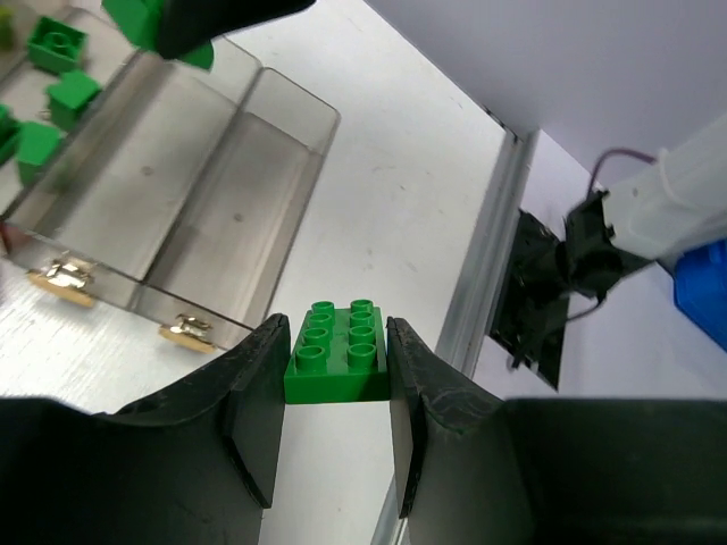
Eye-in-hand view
Q1. Tell me how far into the scene point x=268, y=517 sits, measured from the camera. Round it.
A1. ~13 in

Q2. Give me the depth of point x=492, y=68. Round it.
A2. ~25 in

Q3. Which is closer to where the photo was taken from, point x=476, y=99 or point x=407, y=316?
A3. point x=407, y=316

Q4. Along the viewing direction, how far away is point x=142, y=175? Round it.
A4. ~14 in

Q5. Which has the larger distance to the camera, point x=709, y=74 or point x=392, y=214?
A5. point x=709, y=74

